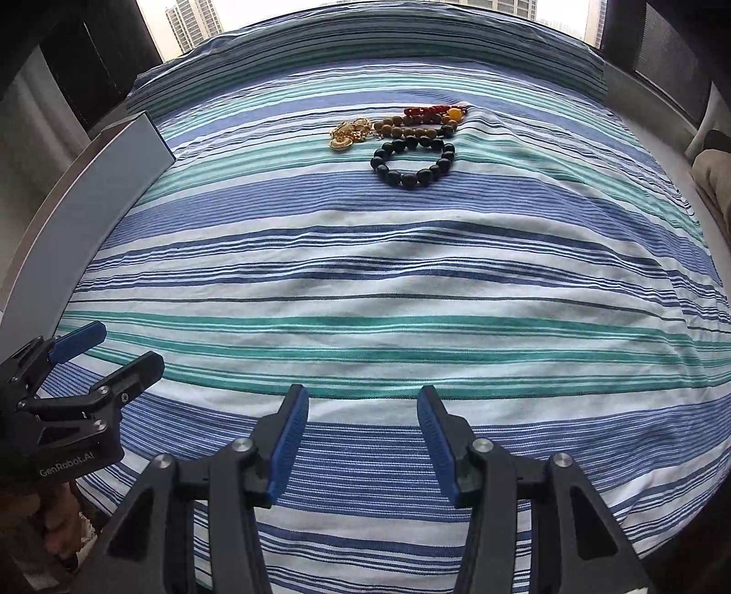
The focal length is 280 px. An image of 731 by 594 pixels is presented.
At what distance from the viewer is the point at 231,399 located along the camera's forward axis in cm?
15.0

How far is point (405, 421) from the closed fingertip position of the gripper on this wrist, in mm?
29

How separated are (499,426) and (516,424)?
0.011 metres

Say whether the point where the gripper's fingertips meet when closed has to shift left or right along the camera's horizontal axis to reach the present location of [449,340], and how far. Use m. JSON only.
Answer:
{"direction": "right", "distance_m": 0.048}

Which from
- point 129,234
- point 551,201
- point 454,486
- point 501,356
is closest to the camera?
point 454,486

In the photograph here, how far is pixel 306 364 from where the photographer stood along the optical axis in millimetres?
154

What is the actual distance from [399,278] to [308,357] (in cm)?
7.1

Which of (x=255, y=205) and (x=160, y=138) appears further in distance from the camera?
(x=160, y=138)

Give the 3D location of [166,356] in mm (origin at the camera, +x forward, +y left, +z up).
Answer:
(168, 142, -30)

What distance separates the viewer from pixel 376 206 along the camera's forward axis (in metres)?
0.195

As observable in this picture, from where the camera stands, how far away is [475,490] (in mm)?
62

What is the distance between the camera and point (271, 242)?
19.3 centimetres

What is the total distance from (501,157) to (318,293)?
0.207m

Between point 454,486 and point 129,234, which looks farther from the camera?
point 129,234

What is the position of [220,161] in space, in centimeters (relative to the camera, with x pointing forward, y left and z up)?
(26.0, 16.2, 17.8)

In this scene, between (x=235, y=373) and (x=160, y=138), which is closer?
(x=235, y=373)

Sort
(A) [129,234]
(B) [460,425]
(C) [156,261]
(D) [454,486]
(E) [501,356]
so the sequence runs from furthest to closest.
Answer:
(A) [129,234] → (C) [156,261] → (E) [501,356] → (B) [460,425] → (D) [454,486]

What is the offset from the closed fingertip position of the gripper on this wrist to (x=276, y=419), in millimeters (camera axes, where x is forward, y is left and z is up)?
(-38, 31, 0)

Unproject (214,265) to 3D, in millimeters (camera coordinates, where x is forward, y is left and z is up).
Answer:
(194, 114, 39)

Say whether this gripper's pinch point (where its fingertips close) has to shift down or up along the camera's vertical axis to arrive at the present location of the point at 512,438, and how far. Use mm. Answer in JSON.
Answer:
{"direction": "down", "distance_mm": 29}

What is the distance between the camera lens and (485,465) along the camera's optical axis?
6.7 cm

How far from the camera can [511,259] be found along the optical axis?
16.5 centimetres

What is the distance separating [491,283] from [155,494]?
0.622 ft

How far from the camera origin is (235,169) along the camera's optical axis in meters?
0.245

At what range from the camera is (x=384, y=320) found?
160 millimetres

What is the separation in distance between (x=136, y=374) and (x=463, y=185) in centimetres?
25.5

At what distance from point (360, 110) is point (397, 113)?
4.5cm
